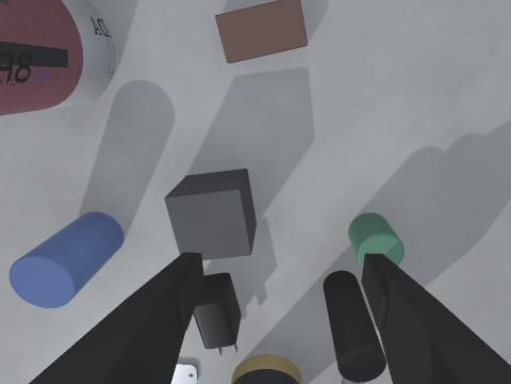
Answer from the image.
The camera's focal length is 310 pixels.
Q: Distance and direction, both horizontal and vertical, from the gripper's aim to the key?
A: 8.9cm left and 17.7cm down.
Q: How far ahead along the tool axis is the cylinder near (375, 238) from the TCP?
A: 6.5cm.
Q: How far does the cylinder near (66, 260) sit from the gripper fingertips?
A: 13.4cm.
